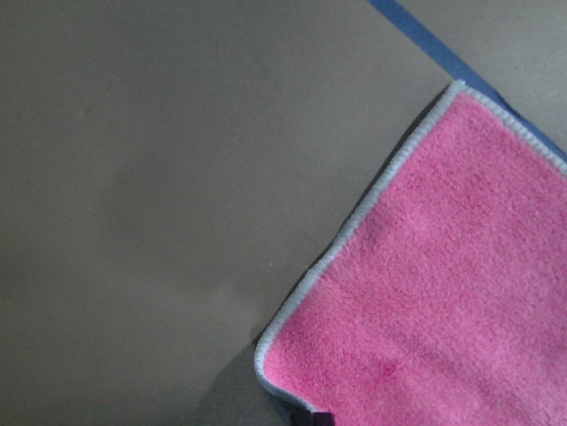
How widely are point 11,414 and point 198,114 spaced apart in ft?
0.556

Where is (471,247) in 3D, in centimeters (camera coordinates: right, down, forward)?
(9.6, 1.6, 21.1)

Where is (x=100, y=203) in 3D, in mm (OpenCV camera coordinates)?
(-88, -6, 198)

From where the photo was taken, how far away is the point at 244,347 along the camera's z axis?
20.4 centimetres

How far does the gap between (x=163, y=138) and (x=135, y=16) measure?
0.198ft

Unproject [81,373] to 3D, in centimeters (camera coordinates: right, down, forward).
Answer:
(-9.7, 7.6, 19.8)

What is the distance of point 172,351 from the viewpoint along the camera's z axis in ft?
0.660

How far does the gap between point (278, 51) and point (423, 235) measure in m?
0.117

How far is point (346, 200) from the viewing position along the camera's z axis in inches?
8.22

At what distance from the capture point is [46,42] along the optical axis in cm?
19.6

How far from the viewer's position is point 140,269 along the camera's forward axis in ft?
0.655

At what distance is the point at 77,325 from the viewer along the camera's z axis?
0.647 ft

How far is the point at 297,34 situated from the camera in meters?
0.206

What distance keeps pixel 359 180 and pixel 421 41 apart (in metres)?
0.079

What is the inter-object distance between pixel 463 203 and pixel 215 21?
6.07 inches

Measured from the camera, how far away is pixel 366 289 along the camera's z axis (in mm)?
207

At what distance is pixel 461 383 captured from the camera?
0.213 metres

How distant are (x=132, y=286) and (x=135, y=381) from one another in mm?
46
